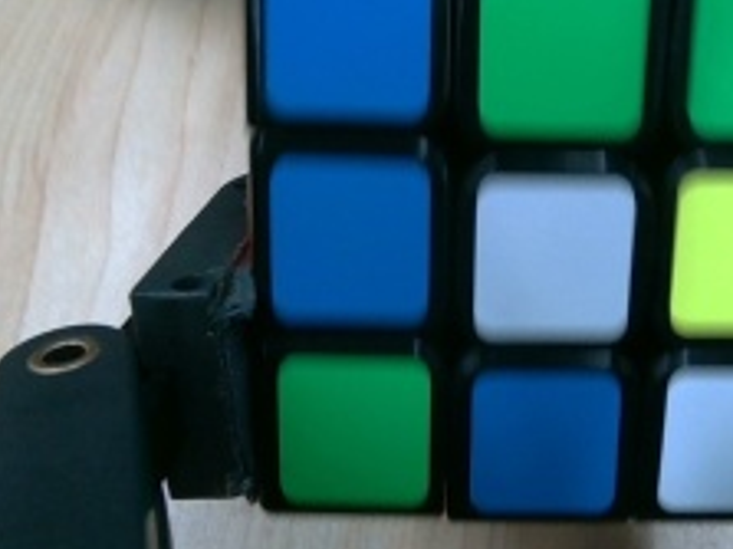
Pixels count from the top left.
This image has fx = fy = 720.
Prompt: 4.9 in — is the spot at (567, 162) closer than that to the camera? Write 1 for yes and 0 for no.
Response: 1

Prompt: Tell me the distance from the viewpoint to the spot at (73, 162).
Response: 18.3 cm

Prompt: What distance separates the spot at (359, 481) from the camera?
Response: 6.7 cm

